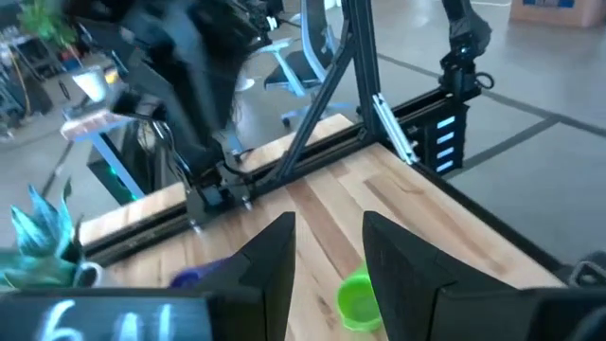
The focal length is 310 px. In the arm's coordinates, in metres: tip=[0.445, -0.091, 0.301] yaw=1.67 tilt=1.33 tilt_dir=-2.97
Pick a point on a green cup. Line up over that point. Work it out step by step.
Green cup: pixel (358, 298)
Where the gripper would land: below the picture
Offset right in the picture ≈ -0.018 m
Offset up in the picture ≈ 0.152 m
Picture right, in the arm's axes = (cos(yaw), sin(yaw)) = (cos(1.67), sin(1.67)) = (-0.099, 0.995)
Picture up, in the arm's axes = (-sin(yaw), cos(yaw)) = (-0.995, -0.099)
Move = offset right * picture right + offset up * picture up = -0.018 * (-0.099, 0.995) + 0.152 * (-0.995, -0.099) = (-0.149, -0.033) m
Target = tip + move = (0.445, -0.091) + (-0.149, -0.033) = (0.296, -0.124) m
Distance to move = sqrt((-0.149)^2 + (-0.033)^2) = 0.153 m
Lined up before the move (within 0.02 m)? 0.153 >= 0.02, so no
